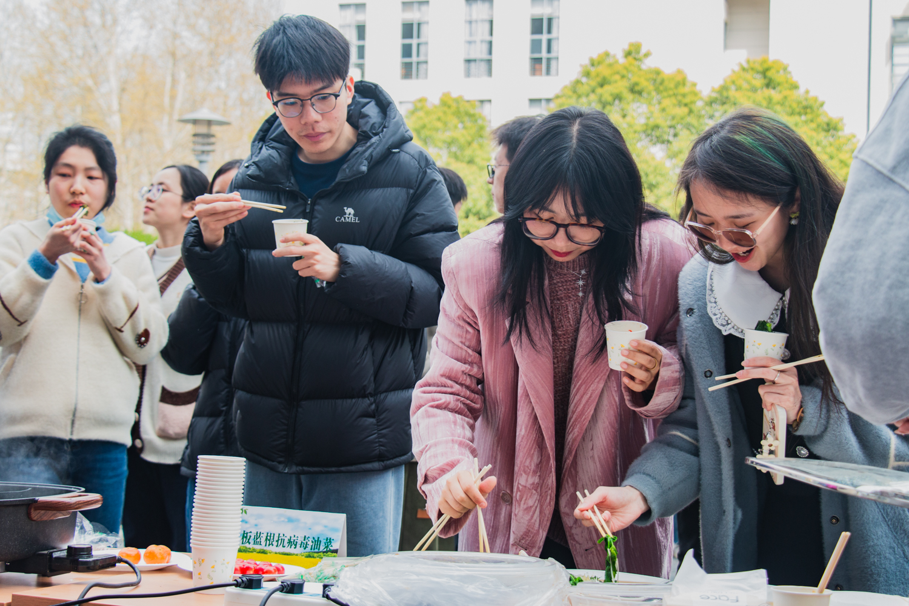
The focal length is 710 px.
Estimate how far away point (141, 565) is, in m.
1.60
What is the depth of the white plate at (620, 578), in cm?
135.6
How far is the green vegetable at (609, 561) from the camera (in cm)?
130.2
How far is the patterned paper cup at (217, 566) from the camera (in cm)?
140.5
